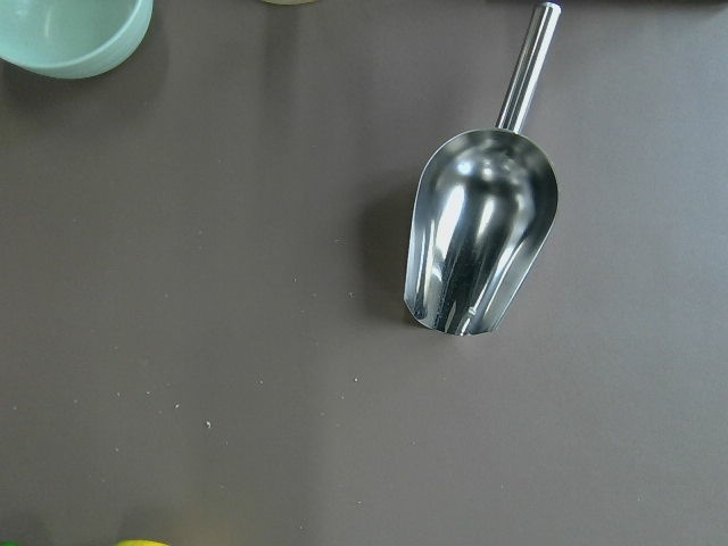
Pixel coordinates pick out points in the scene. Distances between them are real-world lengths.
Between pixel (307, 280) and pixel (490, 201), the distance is 14.7cm.
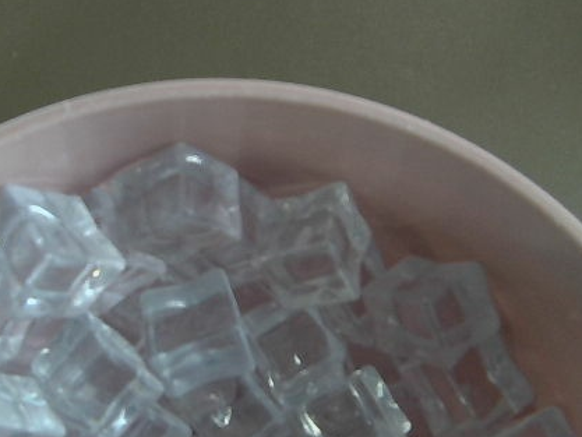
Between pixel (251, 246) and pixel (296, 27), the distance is 10.1cm.
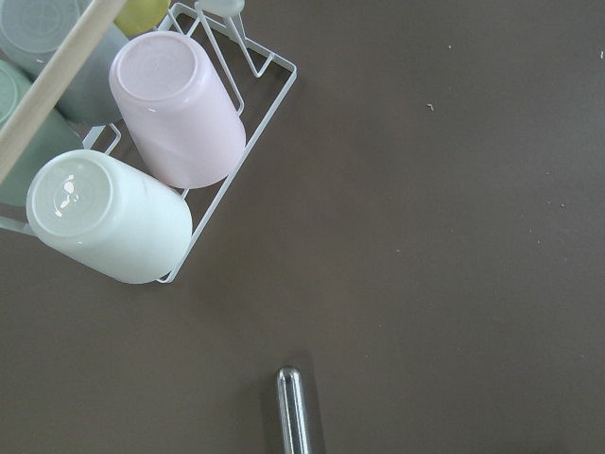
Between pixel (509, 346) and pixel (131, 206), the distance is 32.7cm.
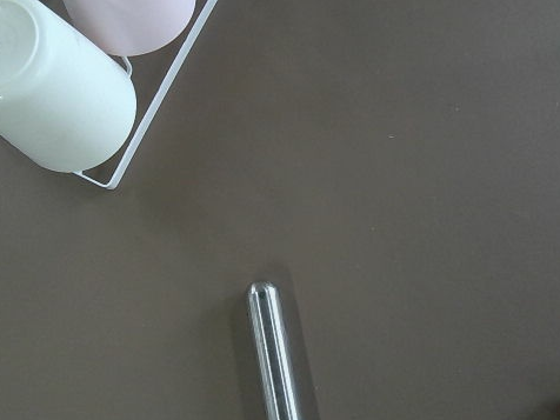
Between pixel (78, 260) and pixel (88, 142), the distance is 13.2cm.
